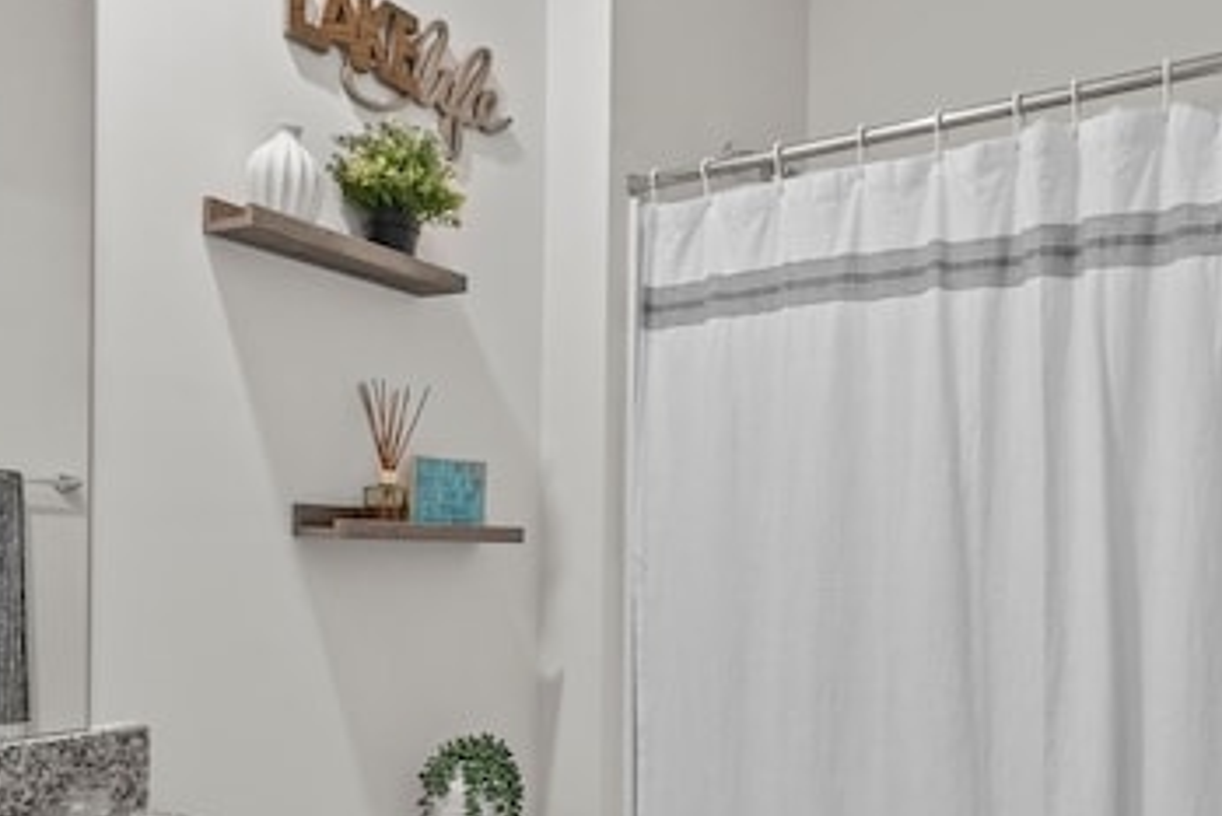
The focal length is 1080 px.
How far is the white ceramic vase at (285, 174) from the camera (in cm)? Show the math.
Edge pixels: (289, 126), (289, 216)
Physical size ~ 12.4 cm
Size in the image = 216 - 126 = 90 px
Depth = focal length * physical size / size in the image = 1080 * 12.4 / 90 = 148.8 cm
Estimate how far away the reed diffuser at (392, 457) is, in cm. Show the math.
Edge pixels: (396, 383), (373, 513)
Physical size ~ 20.7 cm
Size in the image = sqrt((396 - 373)**2 + (513 - 383)**2) = 132 px
Depth = focal length * physical size / size in the image = 1080 * 20.7 / 132 = 169.4 cm
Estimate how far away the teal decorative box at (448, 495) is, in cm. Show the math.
Edge pixels: (410, 491), (487, 491)
Physical size ~ 12.5 cm
Size in the image = 487 - 410 = 77 px
Depth = focal length * physical size / size in the image = 1080 * 12.5 / 77 = 175.3 cm
